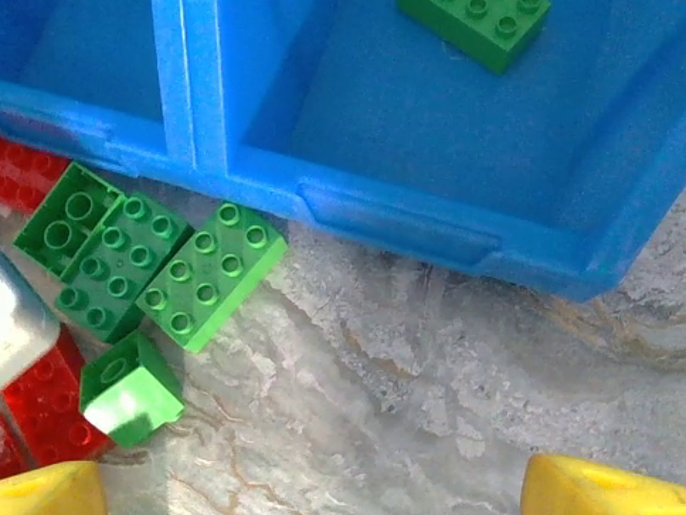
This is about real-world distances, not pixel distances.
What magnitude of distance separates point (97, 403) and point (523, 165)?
0.209 metres

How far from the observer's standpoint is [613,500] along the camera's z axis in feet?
0.245

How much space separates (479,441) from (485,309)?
55 millimetres

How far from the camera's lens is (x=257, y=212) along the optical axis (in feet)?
0.851

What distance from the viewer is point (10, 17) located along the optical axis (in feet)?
0.879

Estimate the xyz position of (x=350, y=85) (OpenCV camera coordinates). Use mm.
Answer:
(3, -83, 271)

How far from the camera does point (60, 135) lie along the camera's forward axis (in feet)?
0.748

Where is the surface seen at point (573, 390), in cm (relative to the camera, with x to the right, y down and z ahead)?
(9.5, 5.5, 23.2)

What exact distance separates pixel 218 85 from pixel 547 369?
0.563 feet

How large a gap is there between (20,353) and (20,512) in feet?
0.242

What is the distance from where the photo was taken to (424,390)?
235 millimetres

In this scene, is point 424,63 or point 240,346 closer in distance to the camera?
point 240,346

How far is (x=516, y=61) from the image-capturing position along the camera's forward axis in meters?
0.270

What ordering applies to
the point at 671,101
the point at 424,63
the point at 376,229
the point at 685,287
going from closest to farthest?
the point at 671,101 → the point at 376,229 → the point at 685,287 → the point at 424,63

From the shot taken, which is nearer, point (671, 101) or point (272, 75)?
point (671, 101)

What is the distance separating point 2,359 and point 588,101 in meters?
0.252

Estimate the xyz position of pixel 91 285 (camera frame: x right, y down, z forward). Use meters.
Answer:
(-0.111, 0.012, 0.236)

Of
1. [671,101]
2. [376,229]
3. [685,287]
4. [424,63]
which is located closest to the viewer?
[671,101]

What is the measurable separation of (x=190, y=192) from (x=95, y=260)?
2.22 inches

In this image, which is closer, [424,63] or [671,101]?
[671,101]

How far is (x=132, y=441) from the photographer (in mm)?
223

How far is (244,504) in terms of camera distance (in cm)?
22.7

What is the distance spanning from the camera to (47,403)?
0.222m
